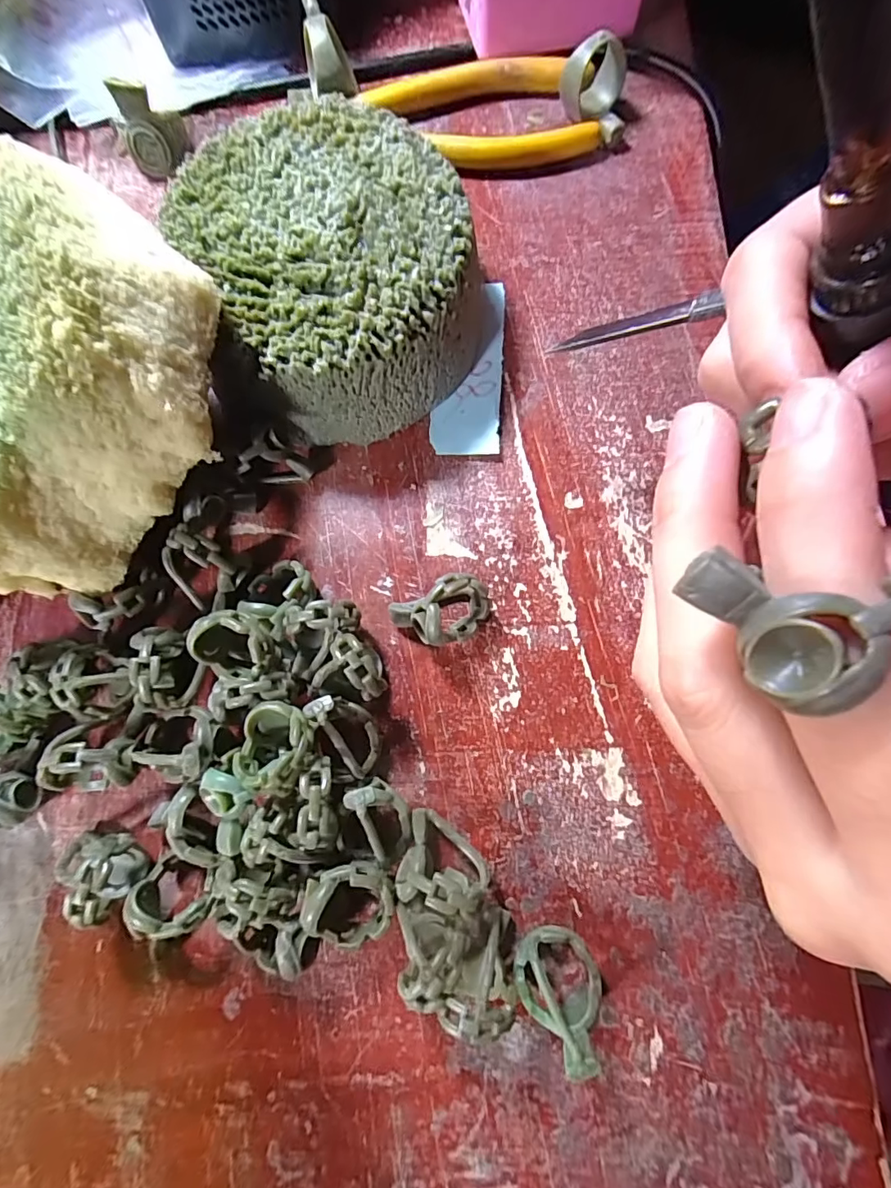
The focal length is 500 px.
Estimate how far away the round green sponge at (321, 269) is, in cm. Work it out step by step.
Endpoints: (236, 120), (428, 414)
Real span ≈ 12.5 cm
Span in the image = sqrt((428 - 236)^2 + (414 - 120)^2) = 351 px
Depth = focal length * real span / span in the image = 500 * 12.5 / 351 = 17.8 cm
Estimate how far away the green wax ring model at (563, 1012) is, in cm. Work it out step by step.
Endpoints: (528, 931), (599, 1075)
Real span ≈ 4.5 cm
Span in the image = sqrt((599 - 528)^2 + (1075 - 931)^2) = 161 px
Depth = focal length * real span / span in the image = 500 * 4.5 / 161 = 14.0 cm
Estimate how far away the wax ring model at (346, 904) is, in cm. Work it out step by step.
Endpoints: (300, 908), (394, 907)
Real span ≈ 2.7 cm
Span in the image = sqrt((394 - 300)^2 + (908 - 907)^2) = 94 px
Depth = focal length * real span / span in the image = 500 * 2.7 / 94 = 14.4 cm
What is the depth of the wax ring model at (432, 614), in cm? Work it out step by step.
Endpoints: (397, 628), (481, 583)
Real span ≈ 3.2 cm
Span in the image = sqrt((481 - 397)^2 + (628 - 583)^2) = 95 px
Depth = focal length * real span / span in the image = 500 * 3.2 / 95 = 16.8 cm
